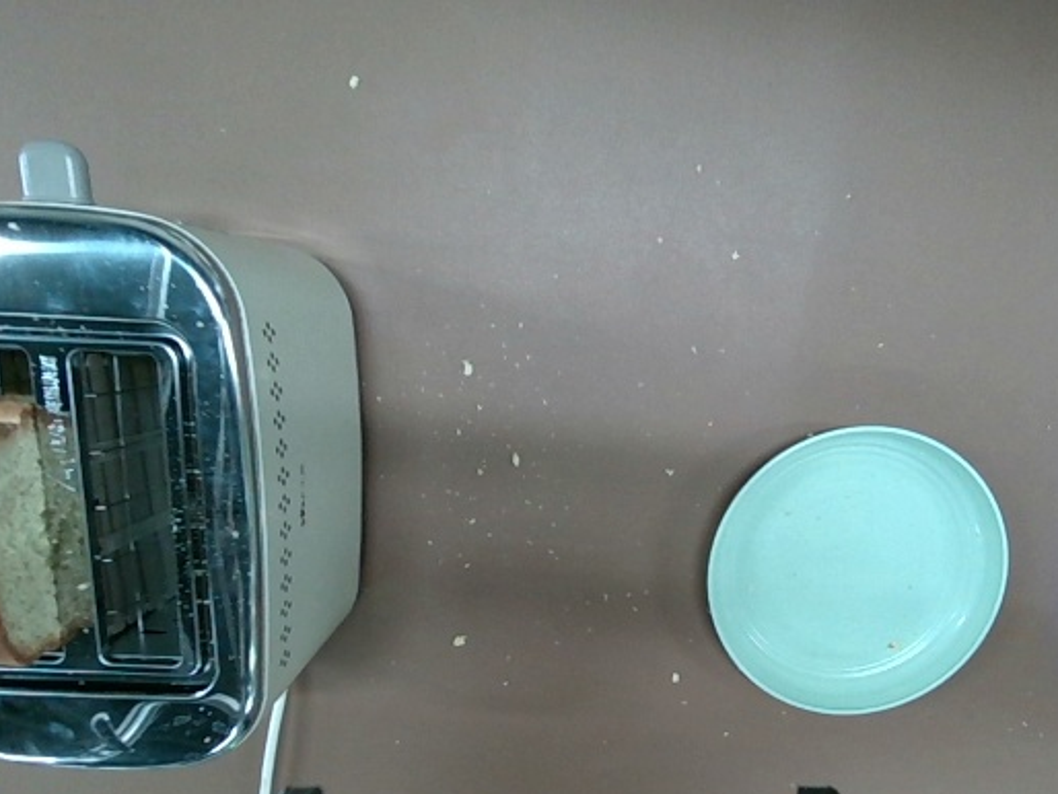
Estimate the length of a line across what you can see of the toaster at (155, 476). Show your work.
Actual size ~ 24.2 cm
Edges: (155, 219), (155, 766)
Apparent size = 766 - 219 = 547 px
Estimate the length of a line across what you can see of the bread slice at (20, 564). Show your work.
Actual size ~ 10.6 cm
Edges: (20, 400), (20, 663)
Apparent size = 663 - 400 = 263 px
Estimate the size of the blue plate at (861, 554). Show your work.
Actual size ~ 19.9 cm
Edges: (709, 569), (1007, 569)
Apparent size = 1007 - 709 = 298 px
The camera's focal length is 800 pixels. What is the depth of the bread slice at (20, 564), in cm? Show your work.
Depth = focal length * actual size / apparent size = 800 * 10.6 / 263 = 32.2 cm
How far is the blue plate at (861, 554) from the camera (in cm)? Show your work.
Depth = focal length * actual size / apparent size = 800 * 19.9 / 298 = 53.4 cm
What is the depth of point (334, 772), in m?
0.570
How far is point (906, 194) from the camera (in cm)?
49.0
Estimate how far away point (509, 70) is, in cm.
46.7
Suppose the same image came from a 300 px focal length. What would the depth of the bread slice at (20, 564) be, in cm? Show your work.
Depth = focal length * actual size / apparent size = 300 * 10.6 / 263 = 12.1 cm
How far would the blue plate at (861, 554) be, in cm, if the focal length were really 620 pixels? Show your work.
Depth = focal length * actual size / apparent size = 620 * 19.9 / 298 = 41.4 cm
